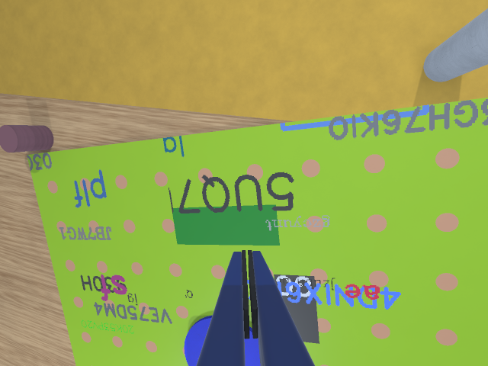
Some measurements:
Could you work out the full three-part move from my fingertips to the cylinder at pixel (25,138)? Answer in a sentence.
In gripper coordinates, the offset from the fingertips to the cylinder at pixel (25,138) is 20.2cm left, 3.8cm up and 15.3cm forward.
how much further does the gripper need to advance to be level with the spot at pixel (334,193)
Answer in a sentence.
To be level with the spot at pixel (334,193), the gripper must still advance 8.7cm.
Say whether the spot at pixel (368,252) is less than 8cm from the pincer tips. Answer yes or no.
no
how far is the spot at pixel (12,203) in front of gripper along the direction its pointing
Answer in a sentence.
In the gripper's forward direction, the gap from the tips to the spot at pixel (12,203) measures 19.6cm.
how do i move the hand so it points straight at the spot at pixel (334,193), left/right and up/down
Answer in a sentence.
In the wrist camera view, aligning the jaws with the spot at pixel (334,193) takes a move of 7.0cm right and 0.4cm up.
